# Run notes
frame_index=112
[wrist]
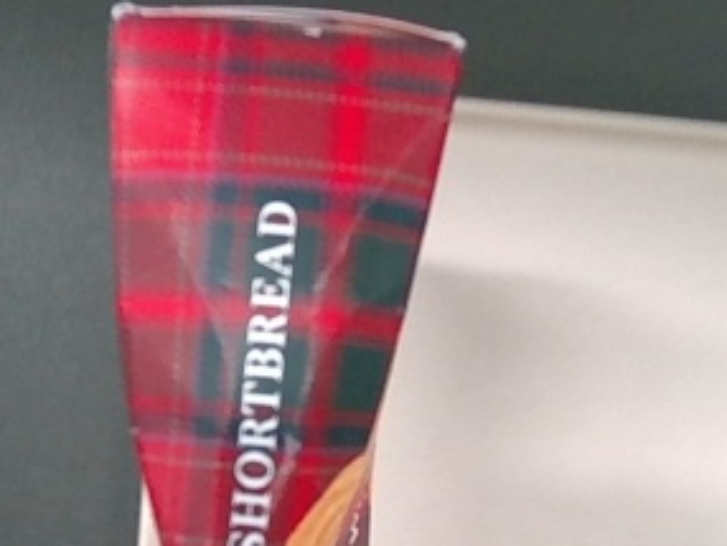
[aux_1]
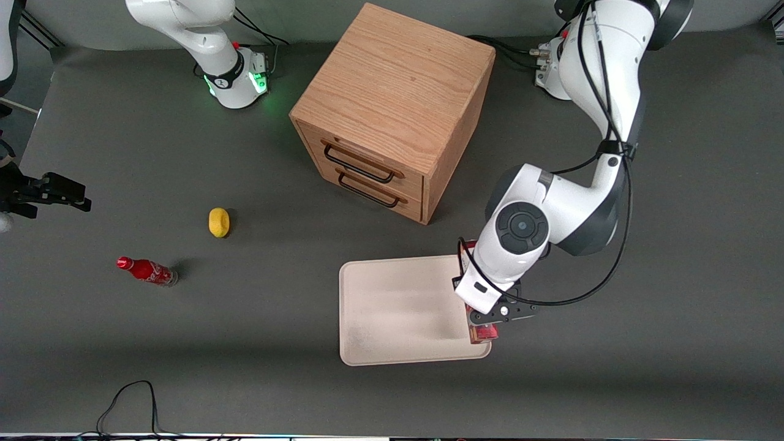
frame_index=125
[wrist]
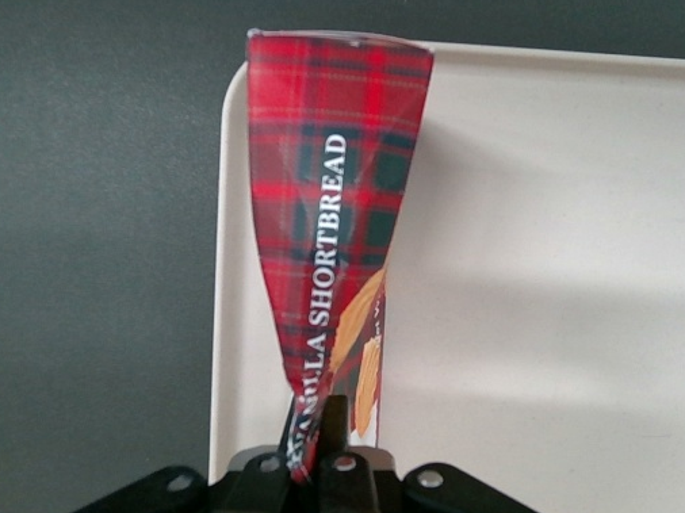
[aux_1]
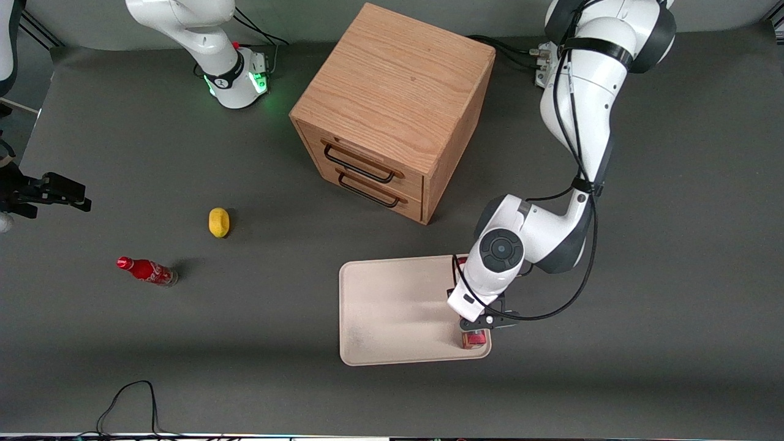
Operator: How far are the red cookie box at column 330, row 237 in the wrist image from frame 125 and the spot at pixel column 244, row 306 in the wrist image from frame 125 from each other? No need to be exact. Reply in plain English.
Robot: The spot at pixel column 244, row 306 in the wrist image from frame 125 lies at a distance from the red cookie box at column 330, row 237 in the wrist image from frame 125 of about 0.12 metres.
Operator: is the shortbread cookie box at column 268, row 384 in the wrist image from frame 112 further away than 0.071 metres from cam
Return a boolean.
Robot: true
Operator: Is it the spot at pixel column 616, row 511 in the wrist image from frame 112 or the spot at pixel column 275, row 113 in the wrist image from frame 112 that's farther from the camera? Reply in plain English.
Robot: Of the spot at pixel column 616, row 511 in the wrist image from frame 112 and the spot at pixel column 275, row 113 in the wrist image from frame 112, the one with the larger depth is the spot at pixel column 616, row 511 in the wrist image from frame 112.
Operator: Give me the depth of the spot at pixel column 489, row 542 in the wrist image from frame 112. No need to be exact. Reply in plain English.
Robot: The depth of the spot at pixel column 489, row 542 in the wrist image from frame 112 is 0.33 metres.
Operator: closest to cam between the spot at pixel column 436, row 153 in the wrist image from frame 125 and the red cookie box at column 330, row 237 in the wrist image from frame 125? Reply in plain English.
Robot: When the spot at pixel column 436, row 153 in the wrist image from frame 125 and the red cookie box at column 330, row 237 in the wrist image from frame 125 are compared by distance to the camera, the closer is the red cookie box at column 330, row 237 in the wrist image from frame 125.
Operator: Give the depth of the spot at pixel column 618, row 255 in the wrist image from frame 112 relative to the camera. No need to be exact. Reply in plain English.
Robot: The spot at pixel column 618, row 255 in the wrist image from frame 112 appears at a camera distance of 0.33 metres.
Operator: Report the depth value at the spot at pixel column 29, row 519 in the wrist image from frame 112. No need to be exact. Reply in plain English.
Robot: The distance from the camera to the spot at pixel column 29, row 519 in the wrist image from frame 112 is 0.32 metres.
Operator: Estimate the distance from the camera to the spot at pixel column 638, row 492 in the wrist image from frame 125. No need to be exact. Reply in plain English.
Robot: Judging by eye, the spot at pixel column 638, row 492 in the wrist image from frame 125 is 0.23 metres from the camera.
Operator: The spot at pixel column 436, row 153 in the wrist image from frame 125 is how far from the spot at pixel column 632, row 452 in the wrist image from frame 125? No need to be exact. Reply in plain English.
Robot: As the crow flies, the spot at pixel column 632, row 452 in the wrist image from frame 125 to the spot at pixel column 436, row 153 in the wrist image from frame 125 is 0.16 metres.
